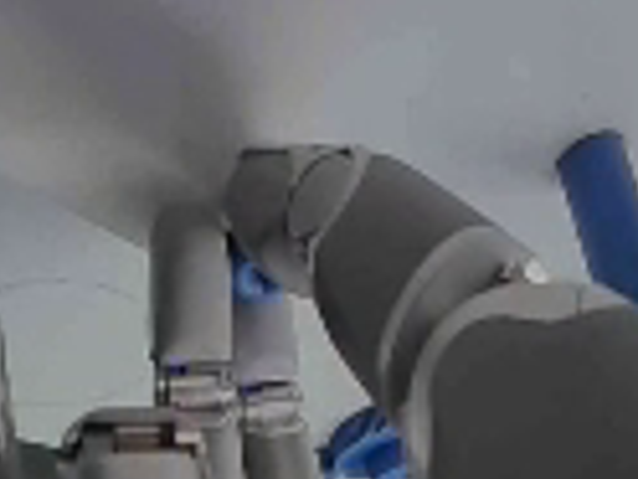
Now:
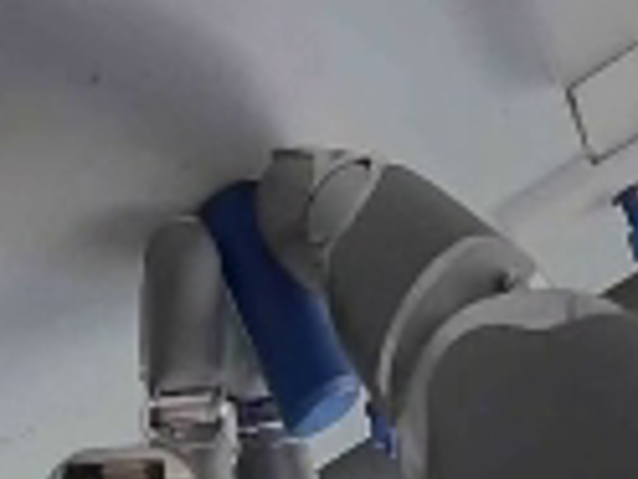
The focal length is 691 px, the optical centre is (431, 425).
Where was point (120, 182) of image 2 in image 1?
[495, 105]
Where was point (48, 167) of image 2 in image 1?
[453, 65]
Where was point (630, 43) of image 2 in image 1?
out of view
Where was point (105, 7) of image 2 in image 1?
out of view
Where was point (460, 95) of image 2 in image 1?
out of view
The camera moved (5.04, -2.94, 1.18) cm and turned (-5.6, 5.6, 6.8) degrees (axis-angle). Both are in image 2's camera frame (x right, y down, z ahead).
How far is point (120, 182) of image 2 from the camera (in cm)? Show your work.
Same point in image 1: (495, 105)
Lens distortion: too large to triangulate
Depth by eye ≈ 11.7 cm
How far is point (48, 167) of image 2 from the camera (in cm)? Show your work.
Same point in image 1: (453, 65)
Lens distortion: too large to triangulate
Depth by eye ≈ 10.4 cm
